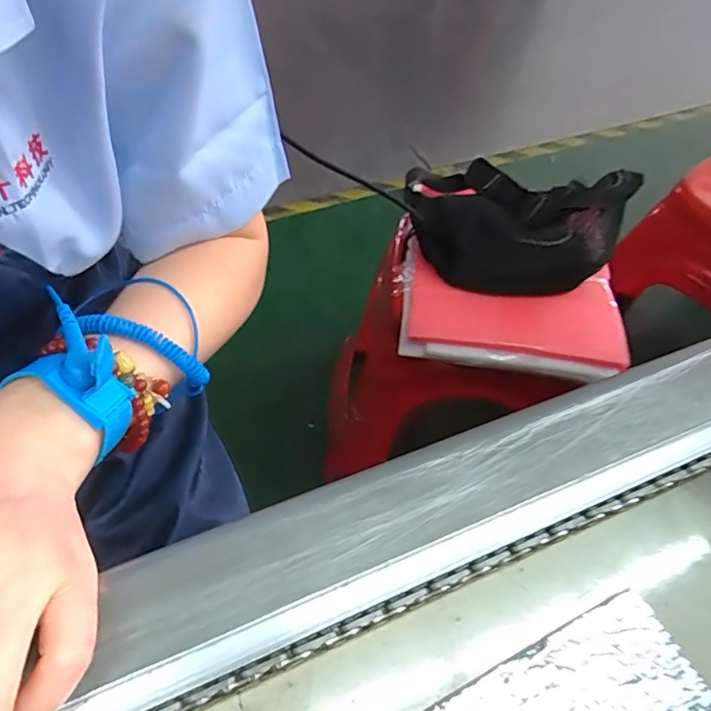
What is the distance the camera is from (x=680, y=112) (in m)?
1.559

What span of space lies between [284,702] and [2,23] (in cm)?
30.4

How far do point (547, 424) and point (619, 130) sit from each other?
1754 millimetres

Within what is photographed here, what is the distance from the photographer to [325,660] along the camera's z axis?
268mm

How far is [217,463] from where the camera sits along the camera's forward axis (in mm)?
424

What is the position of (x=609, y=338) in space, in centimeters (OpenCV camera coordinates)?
(29.6, -1.8, 64.4)

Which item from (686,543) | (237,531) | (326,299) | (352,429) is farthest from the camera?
(326,299)

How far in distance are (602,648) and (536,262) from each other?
0.444 metres

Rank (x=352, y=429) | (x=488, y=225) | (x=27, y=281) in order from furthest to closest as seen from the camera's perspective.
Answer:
(x=352, y=429), (x=488, y=225), (x=27, y=281)

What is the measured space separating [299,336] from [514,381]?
0.680 metres

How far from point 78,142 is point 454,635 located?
0.304 metres

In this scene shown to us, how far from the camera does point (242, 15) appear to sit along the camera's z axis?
0.827 ft

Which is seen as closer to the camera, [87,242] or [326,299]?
[87,242]

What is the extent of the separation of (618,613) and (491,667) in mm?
79

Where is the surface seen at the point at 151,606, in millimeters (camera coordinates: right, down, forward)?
(-69, 85, 169)

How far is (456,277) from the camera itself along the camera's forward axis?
65.0 cm

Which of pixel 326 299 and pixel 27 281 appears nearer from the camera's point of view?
pixel 27 281

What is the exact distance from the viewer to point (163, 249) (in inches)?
11.60

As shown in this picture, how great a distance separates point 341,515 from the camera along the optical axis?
19.7 cm

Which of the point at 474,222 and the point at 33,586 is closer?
the point at 33,586

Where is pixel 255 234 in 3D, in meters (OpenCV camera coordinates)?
(-0.065, -0.078, 0.342)

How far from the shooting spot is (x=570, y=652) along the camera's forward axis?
277 mm

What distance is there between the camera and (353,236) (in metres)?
1.456
